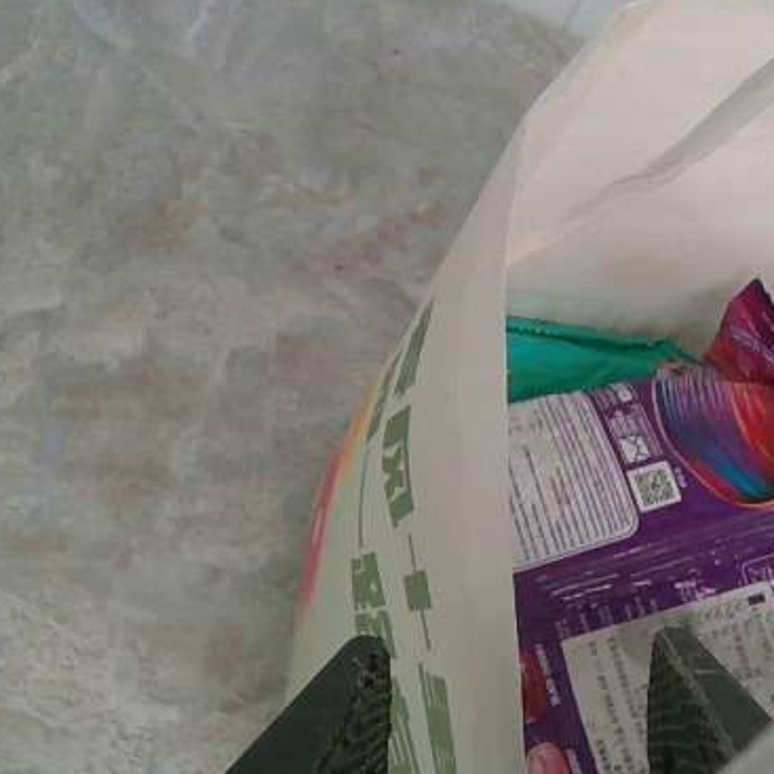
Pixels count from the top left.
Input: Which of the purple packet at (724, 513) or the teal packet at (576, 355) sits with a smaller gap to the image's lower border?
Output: the purple packet
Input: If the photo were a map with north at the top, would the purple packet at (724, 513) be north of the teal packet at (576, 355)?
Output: no
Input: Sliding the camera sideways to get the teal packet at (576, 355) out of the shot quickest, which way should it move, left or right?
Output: left
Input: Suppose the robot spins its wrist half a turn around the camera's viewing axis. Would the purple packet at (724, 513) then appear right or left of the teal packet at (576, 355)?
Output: left
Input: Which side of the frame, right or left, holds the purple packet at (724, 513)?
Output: right
